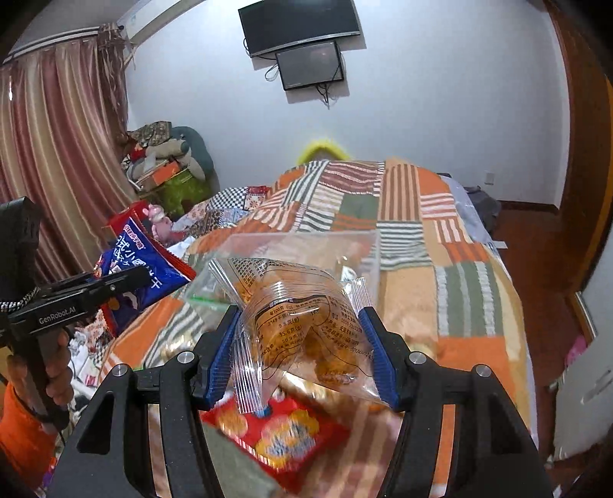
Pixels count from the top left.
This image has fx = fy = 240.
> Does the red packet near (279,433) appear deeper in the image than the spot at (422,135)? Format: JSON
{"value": false}
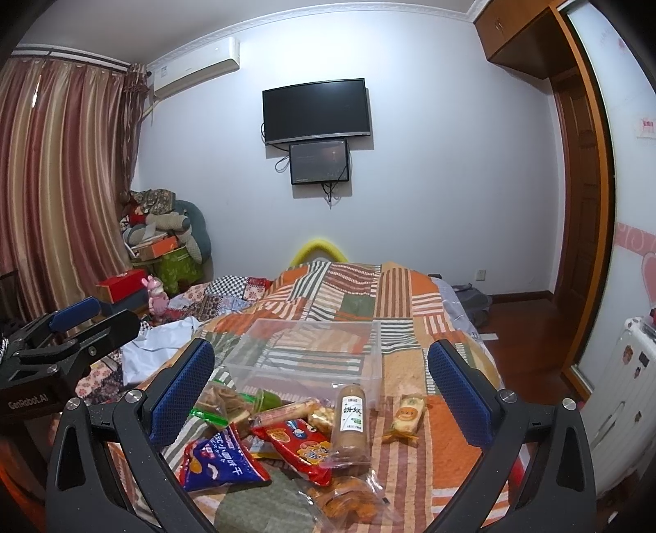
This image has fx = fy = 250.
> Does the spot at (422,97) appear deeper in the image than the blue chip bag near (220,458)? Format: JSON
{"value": true}
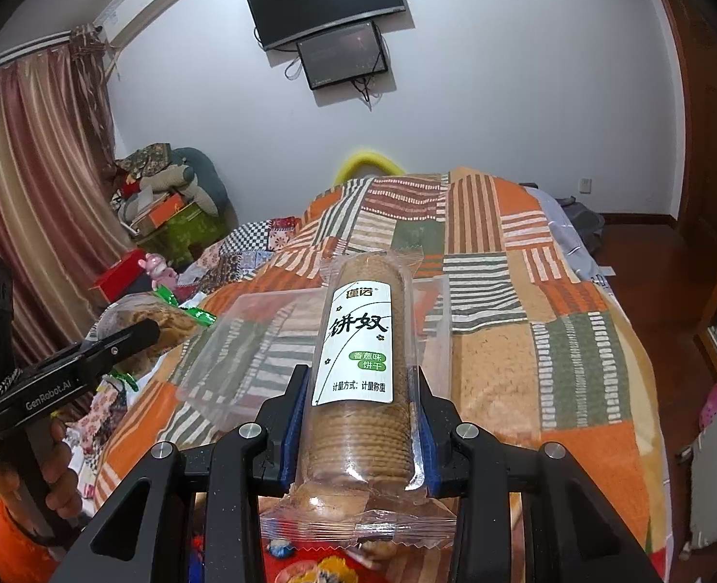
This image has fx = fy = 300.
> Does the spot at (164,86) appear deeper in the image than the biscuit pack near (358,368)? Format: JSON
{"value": true}
